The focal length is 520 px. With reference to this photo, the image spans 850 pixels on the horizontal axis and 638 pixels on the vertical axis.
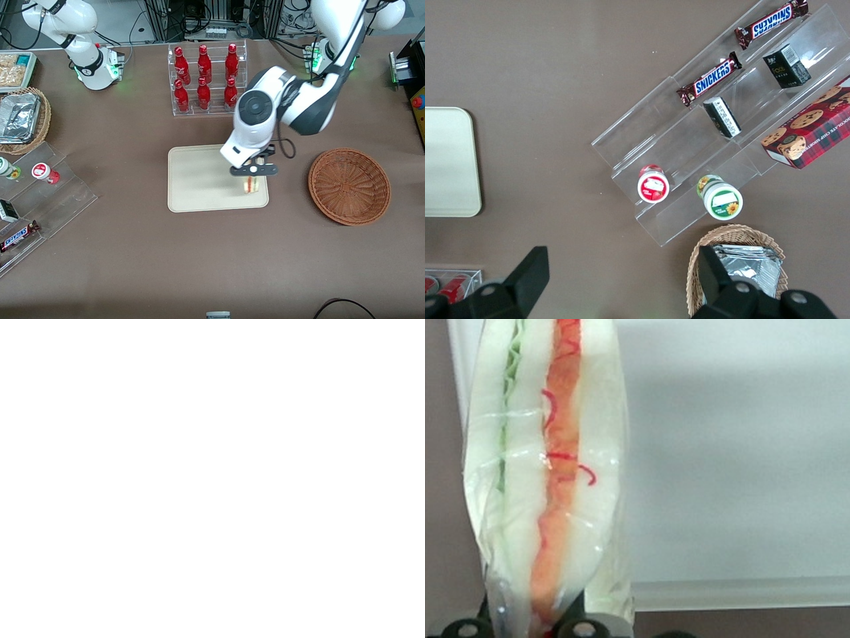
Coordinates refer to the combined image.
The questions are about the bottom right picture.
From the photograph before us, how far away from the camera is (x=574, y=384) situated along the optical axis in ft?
0.51

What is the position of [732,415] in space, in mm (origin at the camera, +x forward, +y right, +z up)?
(364, 65, 44)

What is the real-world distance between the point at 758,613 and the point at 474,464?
327 mm

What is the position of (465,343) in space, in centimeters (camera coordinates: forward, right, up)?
(33.4, -11.7, 9.2)

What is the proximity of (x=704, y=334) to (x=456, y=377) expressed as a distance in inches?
6.81

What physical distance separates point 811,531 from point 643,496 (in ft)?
0.41

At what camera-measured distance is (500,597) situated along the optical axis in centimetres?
13.1

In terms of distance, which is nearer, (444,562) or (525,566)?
(525,566)

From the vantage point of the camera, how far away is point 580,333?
0.17 metres

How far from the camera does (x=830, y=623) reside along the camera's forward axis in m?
0.43

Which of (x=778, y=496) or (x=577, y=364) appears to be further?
(x=778, y=496)

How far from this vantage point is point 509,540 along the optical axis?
0.13 m

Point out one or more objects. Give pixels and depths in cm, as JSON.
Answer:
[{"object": "cream tray", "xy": [814, 405], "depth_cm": 36.4}, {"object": "sandwich", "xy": [547, 464], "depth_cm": 14.2}]

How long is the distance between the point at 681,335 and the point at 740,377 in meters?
0.05

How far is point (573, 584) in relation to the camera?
132 millimetres

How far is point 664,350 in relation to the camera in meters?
0.34

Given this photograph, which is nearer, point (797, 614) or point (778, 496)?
point (778, 496)

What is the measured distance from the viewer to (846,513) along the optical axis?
394mm
